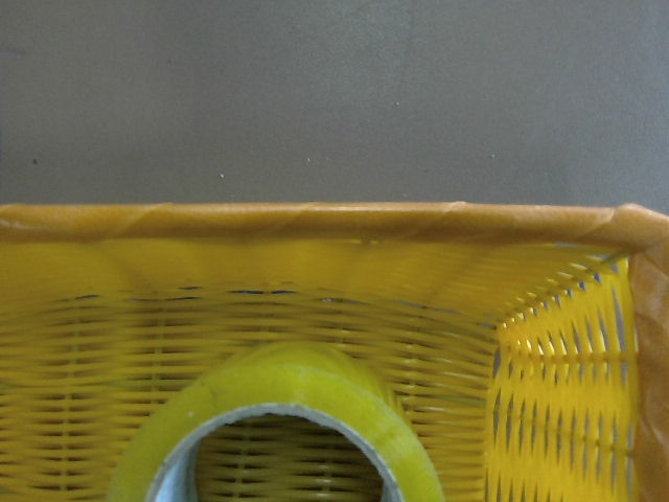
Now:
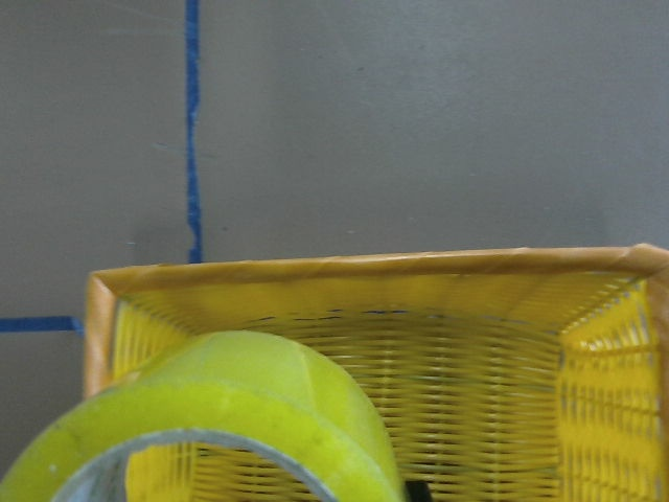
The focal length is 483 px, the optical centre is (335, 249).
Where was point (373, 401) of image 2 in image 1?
hidden
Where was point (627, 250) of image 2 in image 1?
[611, 213]
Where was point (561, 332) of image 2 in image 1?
[500, 325]
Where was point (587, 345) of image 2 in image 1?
[534, 346]
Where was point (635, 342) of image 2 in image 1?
[603, 347]
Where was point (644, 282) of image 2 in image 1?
[625, 262]
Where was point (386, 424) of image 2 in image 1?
[255, 449]
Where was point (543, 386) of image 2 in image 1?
[469, 398]
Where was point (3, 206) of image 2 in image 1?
out of view
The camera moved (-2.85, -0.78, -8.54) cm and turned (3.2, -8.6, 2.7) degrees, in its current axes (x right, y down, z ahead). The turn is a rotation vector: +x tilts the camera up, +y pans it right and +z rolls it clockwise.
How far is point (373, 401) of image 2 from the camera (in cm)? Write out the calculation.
Match in image 1: hidden, so can't triangulate
Estimated depth: about 28.1 cm
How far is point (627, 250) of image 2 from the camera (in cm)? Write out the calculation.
Match in image 1: (611, 213)
Lens distortion: small
With the camera's turn undone = (611, 213) rotated by (-3.2, 8.6, -2.7) degrees = (714, 222)
Parallax in x = 714 - 627 = 87 px
Pixels from centre = 714 - 335 = 379 px
Depth = (focal length * move right - pixels from centre * move ahead) / parallax = (483 * (-2.85) - 379 * (-8.54)) / 87 = (-1376.55 - (-3236.66)) / 87 = 1860.11 / 87 = 21.4 cm
